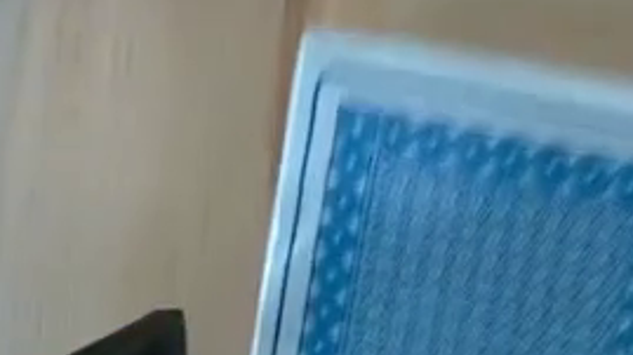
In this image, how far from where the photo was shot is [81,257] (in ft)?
0.475

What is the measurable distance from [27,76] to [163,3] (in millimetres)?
30

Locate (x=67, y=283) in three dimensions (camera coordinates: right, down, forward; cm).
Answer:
(-4.6, 2.0, 14.6)

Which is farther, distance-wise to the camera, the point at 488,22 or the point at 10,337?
the point at 10,337

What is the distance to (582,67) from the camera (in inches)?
4.58

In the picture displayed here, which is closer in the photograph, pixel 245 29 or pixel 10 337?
pixel 245 29

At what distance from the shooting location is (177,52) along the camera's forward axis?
135 millimetres

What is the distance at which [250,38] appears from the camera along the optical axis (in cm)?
13.1

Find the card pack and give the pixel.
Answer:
(492, 346)

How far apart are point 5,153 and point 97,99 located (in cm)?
2.2

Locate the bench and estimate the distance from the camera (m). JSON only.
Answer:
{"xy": [151, 125], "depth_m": 0.138}

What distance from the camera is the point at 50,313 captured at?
0.148m

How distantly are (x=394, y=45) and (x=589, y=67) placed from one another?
0.031 metres

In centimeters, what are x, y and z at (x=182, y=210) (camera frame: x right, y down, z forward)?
(-2.3, 0.6, 13.8)

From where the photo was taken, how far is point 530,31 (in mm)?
118

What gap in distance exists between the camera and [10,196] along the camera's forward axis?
5.80 inches

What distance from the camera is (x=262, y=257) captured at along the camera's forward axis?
13.5 centimetres
